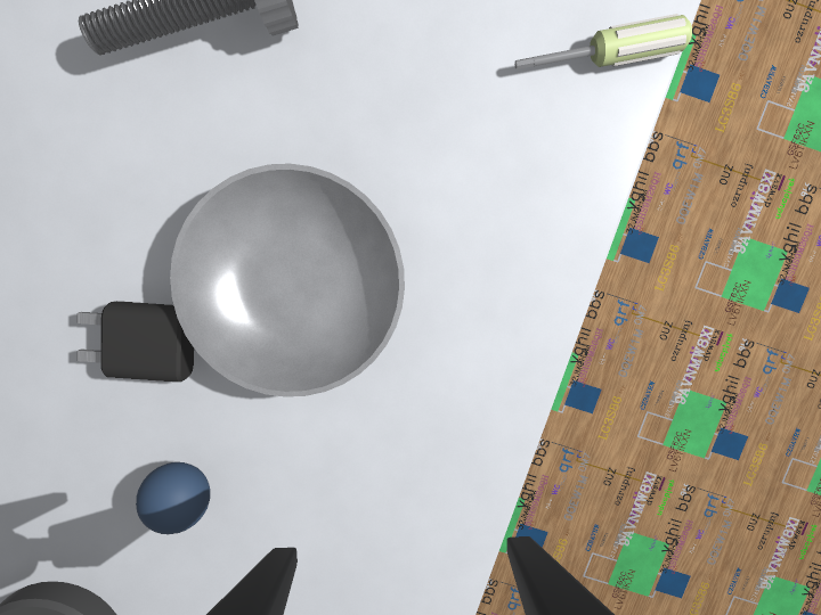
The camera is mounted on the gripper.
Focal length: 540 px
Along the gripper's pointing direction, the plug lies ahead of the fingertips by 15.5 centimeters.
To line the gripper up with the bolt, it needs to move 11.6 centimeters left.
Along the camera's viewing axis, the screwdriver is 29.1 centimeters out.
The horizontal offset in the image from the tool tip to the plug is 14.6 centimeters left.
